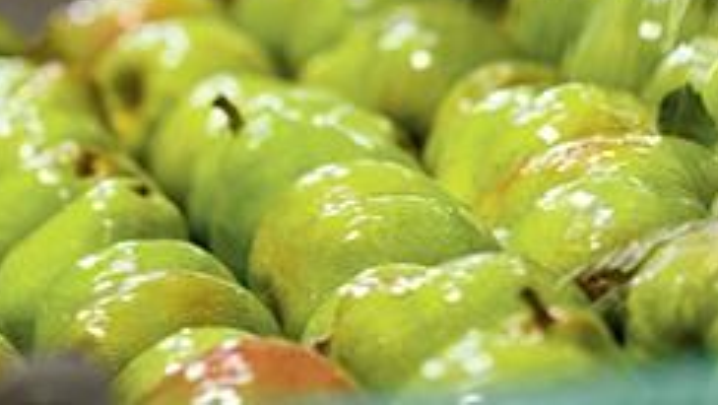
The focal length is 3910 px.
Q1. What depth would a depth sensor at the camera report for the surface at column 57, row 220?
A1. 1145 mm

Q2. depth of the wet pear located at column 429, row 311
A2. 1019 mm

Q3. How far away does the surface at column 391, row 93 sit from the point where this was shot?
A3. 1290 mm

